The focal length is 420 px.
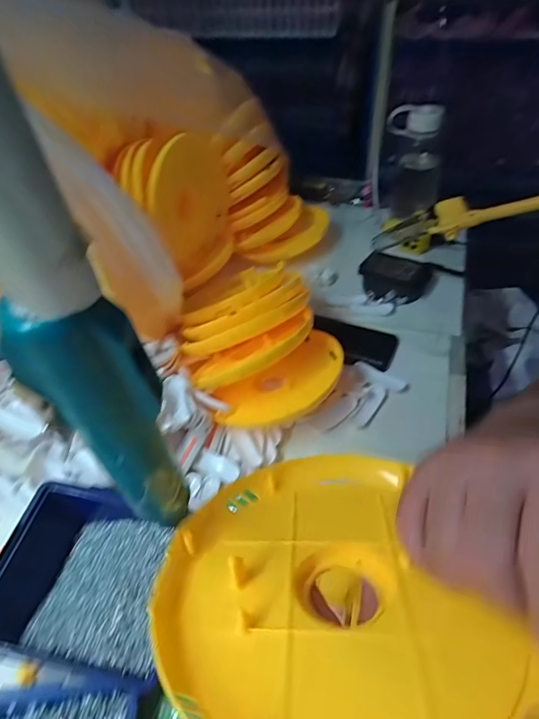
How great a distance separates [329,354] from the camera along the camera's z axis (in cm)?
55.0

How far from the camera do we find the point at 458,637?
0.557 feet

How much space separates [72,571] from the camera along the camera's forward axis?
396 mm

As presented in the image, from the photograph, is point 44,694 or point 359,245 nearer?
point 44,694

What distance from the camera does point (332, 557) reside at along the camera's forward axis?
23.2cm

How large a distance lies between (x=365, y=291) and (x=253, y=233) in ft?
0.74

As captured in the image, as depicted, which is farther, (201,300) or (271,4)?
(271,4)

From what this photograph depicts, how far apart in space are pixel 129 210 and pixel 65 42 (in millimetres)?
439

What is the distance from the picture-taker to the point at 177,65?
25.96 inches

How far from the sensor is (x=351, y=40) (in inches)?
28.13

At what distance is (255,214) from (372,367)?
356 mm

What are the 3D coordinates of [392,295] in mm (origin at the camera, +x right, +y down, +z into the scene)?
(190, -98, 655)

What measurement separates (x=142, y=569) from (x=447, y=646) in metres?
0.29

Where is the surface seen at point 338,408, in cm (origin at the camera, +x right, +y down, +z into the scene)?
(8.6, 6.3, 52.2)

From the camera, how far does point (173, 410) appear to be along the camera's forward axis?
464 millimetres

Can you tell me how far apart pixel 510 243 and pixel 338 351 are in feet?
4.09

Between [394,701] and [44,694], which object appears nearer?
[394,701]

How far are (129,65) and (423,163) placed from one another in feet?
1.65

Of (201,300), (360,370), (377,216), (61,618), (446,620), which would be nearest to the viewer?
(446,620)

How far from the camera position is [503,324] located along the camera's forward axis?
948mm

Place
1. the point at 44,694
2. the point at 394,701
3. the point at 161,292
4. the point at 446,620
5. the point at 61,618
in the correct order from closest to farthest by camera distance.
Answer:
the point at 394,701 → the point at 446,620 → the point at 44,694 → the point at 61,618 → the point at 161,292

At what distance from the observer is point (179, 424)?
1.483 ft

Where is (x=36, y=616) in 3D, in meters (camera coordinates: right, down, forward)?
(-0.215, 0.236, 0.373)
